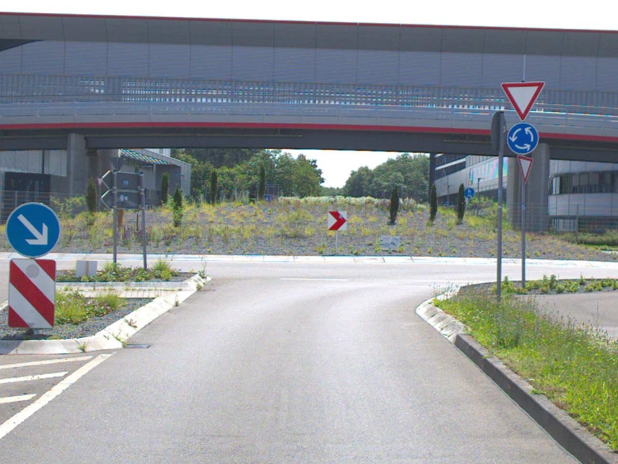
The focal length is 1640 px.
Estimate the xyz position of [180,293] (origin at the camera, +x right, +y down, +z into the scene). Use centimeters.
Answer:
(-219, 105, 2817)

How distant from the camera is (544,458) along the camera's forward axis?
10.3m

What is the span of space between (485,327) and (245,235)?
2849 centimetres

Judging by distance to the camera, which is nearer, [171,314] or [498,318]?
[498,318]

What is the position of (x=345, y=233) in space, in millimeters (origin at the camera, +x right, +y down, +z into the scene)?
(1054, 47, 47486)

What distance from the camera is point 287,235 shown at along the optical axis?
46.9 metres

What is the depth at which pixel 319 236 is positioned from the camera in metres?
46.9

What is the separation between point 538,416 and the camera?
12358 millimetres

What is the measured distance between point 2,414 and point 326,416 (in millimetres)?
2393

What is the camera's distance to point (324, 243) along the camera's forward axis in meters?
45.1

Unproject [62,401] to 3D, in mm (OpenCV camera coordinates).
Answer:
(-1944, 1327, 12939)

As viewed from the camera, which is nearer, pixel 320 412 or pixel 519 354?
pixel 320 412

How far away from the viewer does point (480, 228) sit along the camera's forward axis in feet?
168

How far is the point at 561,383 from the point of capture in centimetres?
1309

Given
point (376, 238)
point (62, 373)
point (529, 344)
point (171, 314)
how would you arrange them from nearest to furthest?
point (62, 373) → point (529, 344) → point (171, 314) → point (376, 238)

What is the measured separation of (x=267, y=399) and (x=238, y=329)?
24.2 ft

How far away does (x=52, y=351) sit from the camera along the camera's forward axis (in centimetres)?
1735

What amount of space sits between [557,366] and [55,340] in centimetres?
592

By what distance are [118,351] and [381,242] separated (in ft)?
94.6

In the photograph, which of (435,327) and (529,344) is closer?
(529,344)

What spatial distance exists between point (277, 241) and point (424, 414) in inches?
1310

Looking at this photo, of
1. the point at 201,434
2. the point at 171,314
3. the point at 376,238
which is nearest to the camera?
the point at 201,434

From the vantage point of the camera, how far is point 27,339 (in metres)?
17.3
